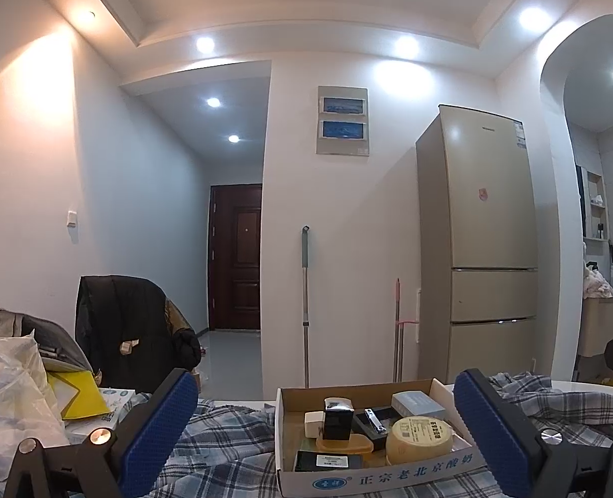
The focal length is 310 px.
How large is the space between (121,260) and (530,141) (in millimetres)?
3120

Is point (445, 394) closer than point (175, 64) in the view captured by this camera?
Yes

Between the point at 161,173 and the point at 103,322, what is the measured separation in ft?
7.023

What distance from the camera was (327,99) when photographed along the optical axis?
5.999 feet

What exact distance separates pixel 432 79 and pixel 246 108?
5.562 ft

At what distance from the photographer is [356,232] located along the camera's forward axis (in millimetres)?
1768

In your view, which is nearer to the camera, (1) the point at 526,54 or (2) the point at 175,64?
(1) the point at 526,54

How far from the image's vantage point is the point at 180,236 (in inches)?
136.20

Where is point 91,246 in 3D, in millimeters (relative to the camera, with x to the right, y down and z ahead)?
(-1516, -58, 1791)

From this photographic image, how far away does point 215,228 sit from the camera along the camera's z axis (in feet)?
14.501

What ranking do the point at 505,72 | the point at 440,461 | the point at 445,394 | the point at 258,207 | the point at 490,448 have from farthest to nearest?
the point at 258,207
the point at 505,72
the point at 445,394
the point at 440,461
the point at 490,448

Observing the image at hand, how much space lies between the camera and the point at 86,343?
3.682 ft

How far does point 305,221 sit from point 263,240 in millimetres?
266

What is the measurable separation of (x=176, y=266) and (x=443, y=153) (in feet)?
9.859

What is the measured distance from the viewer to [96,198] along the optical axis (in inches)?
72.57

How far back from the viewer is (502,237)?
125.4 centimetres

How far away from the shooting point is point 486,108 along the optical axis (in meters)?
1.825

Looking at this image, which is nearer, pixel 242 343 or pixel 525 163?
pixel 525 163

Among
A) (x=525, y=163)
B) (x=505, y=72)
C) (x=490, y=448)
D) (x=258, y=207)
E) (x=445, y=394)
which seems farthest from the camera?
(x=258, y=207)

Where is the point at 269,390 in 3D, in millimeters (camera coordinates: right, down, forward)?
(-231, 839, 1696)

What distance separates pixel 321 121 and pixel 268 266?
0.955 m

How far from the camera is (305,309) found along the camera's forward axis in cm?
171.6

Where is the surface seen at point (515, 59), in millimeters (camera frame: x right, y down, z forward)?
(1431, -1415, 1514)
